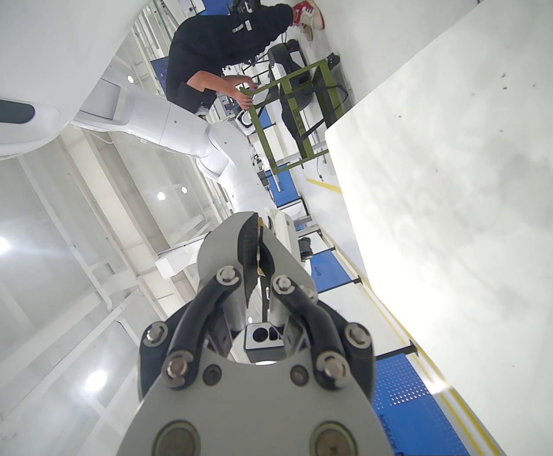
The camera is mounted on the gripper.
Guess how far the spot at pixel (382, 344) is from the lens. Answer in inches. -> approximately 93.2 inches
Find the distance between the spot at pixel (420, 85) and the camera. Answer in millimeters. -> approximately 228 millimeters
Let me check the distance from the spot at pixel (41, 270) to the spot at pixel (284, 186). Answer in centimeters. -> approximately 537.0 centimeters
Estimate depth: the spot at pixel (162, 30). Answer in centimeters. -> approximately 409.9 centimeters
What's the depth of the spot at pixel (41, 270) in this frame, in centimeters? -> approximately 223.7 centimeters
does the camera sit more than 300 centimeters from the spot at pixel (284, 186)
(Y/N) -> Y
